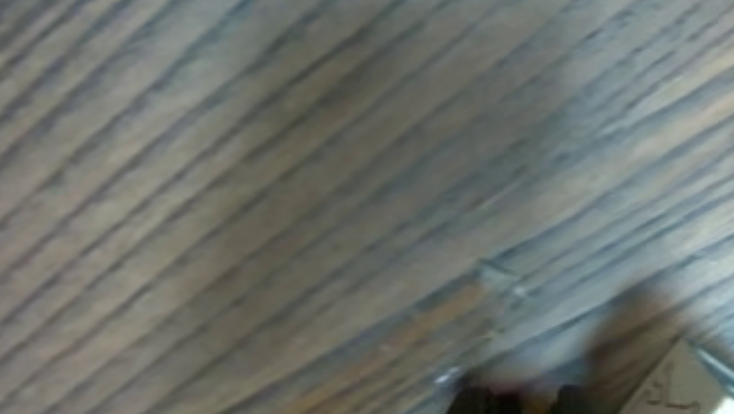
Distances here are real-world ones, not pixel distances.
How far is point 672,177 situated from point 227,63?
9.9 centimetres

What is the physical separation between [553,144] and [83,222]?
0.102m

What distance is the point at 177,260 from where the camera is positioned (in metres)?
0.169

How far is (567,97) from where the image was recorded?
0.152 m

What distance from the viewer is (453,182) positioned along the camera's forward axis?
6.25 inches

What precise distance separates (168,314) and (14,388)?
38 millimetres

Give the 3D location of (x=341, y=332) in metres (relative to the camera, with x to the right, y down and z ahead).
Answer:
(-0.005, 0.028, 0.170)

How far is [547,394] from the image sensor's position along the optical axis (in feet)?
0.559

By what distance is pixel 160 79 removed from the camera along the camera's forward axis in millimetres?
158

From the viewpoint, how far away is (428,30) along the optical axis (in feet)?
0.495

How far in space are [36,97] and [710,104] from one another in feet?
0.465

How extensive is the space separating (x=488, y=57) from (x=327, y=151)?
40 millimetres

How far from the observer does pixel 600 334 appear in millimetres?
165

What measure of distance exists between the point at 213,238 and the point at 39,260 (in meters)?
0.037

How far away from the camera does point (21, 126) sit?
0.163 m

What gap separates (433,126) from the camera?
0.512 feet

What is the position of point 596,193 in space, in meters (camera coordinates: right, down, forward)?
(0.051, -0.003, 0.157)

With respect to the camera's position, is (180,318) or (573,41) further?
(180,318)

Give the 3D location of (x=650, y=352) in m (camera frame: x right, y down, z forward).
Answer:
(0.067, 0.035, 0.166)

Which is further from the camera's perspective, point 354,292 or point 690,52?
point 354,292

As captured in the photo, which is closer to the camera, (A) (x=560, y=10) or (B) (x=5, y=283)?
(A) (x=560, y=10)
